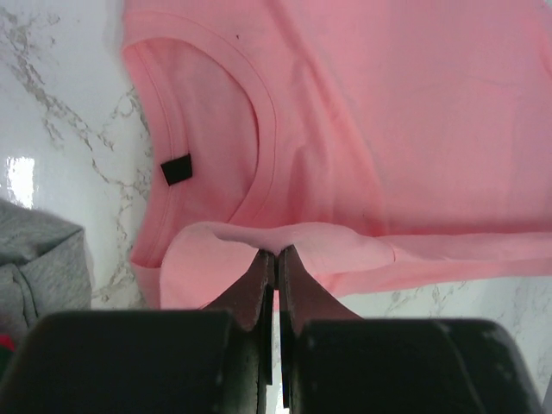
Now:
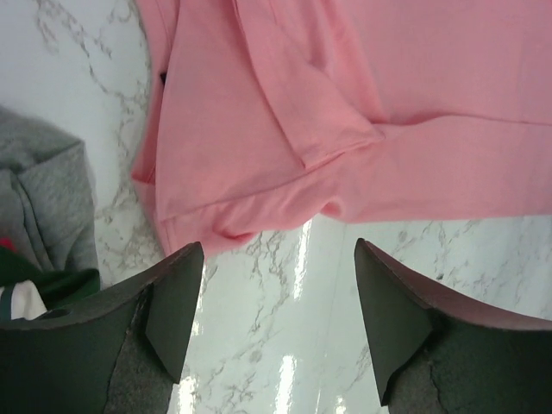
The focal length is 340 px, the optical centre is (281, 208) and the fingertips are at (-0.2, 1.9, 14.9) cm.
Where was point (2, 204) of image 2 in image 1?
[3, 296]
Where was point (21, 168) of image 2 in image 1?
[24, 261]
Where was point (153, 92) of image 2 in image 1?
[154, 180]
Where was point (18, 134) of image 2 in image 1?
[22, 229]
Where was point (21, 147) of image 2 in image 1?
[25, 241]
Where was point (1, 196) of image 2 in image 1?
[2, 290]
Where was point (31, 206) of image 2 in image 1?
[31, 294]
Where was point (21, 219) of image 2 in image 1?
[21, 308]
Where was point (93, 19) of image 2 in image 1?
[97, 116]
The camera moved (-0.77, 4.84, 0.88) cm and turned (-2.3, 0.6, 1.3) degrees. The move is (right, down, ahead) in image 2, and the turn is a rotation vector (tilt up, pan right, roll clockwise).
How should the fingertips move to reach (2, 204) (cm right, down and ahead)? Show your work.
Same point in image 1: (3, 296)
Lens distortion: small
Without the rotation = (3, 296) rotated by (2.3, -0.6, -1.3) degrees = (2, 289)
Disparity in y = 289 - 204 = 85 px
Pixels from centre = 289 - 208 = 81 px
Depth = (focal length × move down - pixels from centre × move ahead) / disparity = (340 × 4.84 - 81 × 0.88) / 85 = (1645.6 - 71.28) / 85 = 1574.32 / 85 = 18.5 cm
Right of the camera ≈ -15.4 cm
Down from the camera ≈ -0.2 cm
Offset = (right, down, depth) - fingertips = (-15.4, -0.2, 18.5) - (-0.2, 1.9, 14.9) = (-15.2, -2.1, 3.6) cm
If I closed now, would that point be between the fingertips? no
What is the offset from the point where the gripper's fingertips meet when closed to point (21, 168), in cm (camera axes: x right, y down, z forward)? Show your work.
Same point in image 1: (24, 261)
Lens distortion: small
Without the rotation = (24, 261) rotated by (2.3, -0.6, -1.3) degrees = (21, 253)
Disparity in y = 253 - 168 = 85 px
Pixels from centre = 253 - 208 = 45 px
Depth = (focal length × move down - pixels from centre × move ahead) / disparity = (340 × 4.84 - 45 × 0.88) / 85 = (1645.6 - 39.6) / 85 = 1606 / 85 = 18.9 cm
Right of the camera = (x - centre x) × depth / focal length = (21 - 281) × 18.9 / 340 = -14.5 cm
Down from the camera = (y - centre y) × depth / focal length = (168 - 208) × 18.9 / 340 = -2.2 cm
Offset = (right, down, depth) - fingertips = (-14.5, -2.2, 18.9) - (-0.2, 1.9, 14.9) = (-14.3, -4.1, 4.0) cm
If I closed now, would that point be between the fingertips? no
